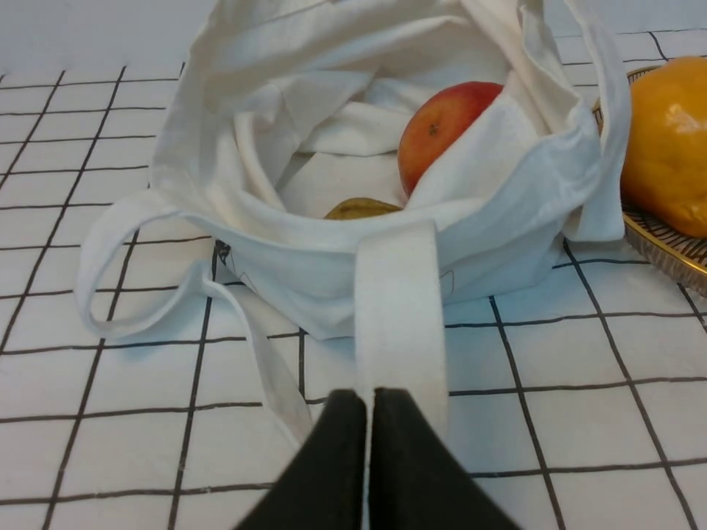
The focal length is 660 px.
> does the spot at pixel (447, 457) exceed 1.8 in in distance from the camera
Answer yes or no.
yes
> Measured from the camera, is the spot at pixel (632, 101) farther than the spot at pixel (264, 422)? Answer yes or no.
yes
> Depth ordering question: the spot at pixel (559, 327) in front of the spot at pixel (47, 68) relative to the camera? Answer yes or no.
yes
> What's the distance to the spot at pixel (32, 324) from the camera position?
12.9 in
